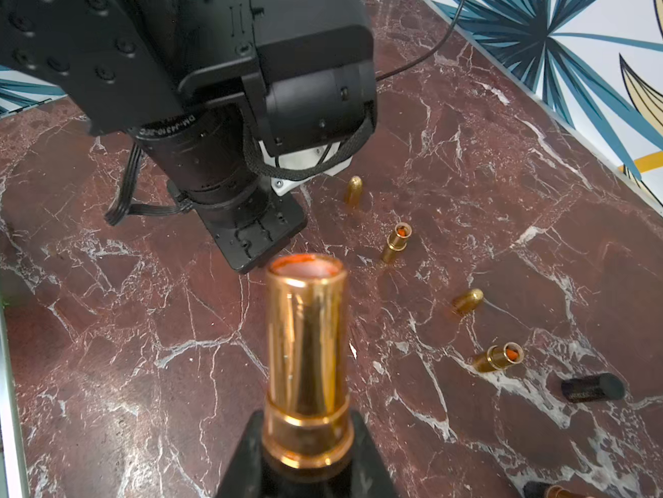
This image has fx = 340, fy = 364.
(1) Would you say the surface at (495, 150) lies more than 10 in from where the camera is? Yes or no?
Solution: Yes
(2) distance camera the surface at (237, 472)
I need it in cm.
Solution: The depth is 7.2 cm.
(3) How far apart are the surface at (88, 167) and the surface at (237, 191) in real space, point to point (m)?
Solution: I'd say 0.320 m.
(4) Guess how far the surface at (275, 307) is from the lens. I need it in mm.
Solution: Somewhere near 63 mm.
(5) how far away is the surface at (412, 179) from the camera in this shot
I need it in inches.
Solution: I'd estimate 17.2 in.
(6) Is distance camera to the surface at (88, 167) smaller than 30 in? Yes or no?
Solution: Yes
